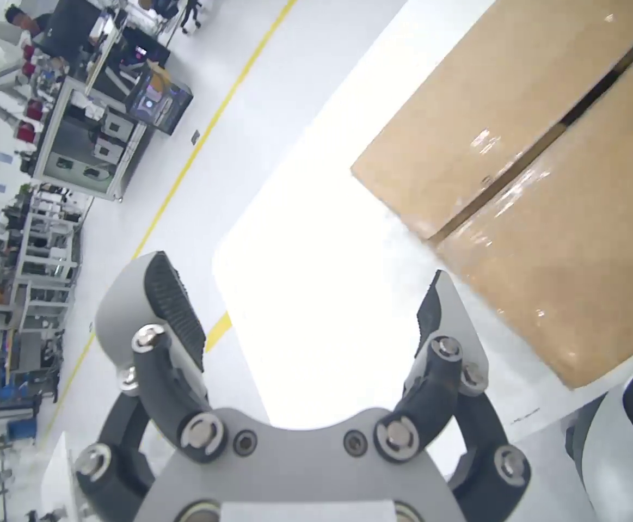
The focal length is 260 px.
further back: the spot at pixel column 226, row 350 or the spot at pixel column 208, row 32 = spot at pixel column 208, row 32
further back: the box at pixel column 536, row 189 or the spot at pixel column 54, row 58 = spot at pixel column 54, row 58
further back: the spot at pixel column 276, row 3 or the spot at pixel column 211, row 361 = spot at pixel column 276, row 3
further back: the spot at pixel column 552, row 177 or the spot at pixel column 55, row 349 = spot at pixel column 55, row 349
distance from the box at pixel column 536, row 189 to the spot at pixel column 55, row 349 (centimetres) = 562
